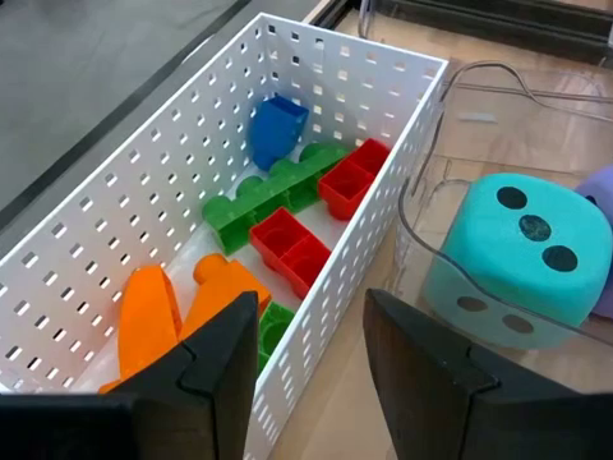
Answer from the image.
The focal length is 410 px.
Is the white basket at (121, 206) to the gripper's left or to its right? left
What is the forward (approach-axis) distance from the jaw tips to the white basket at (121, 206), in centimetres? Round it. Just the number. 15
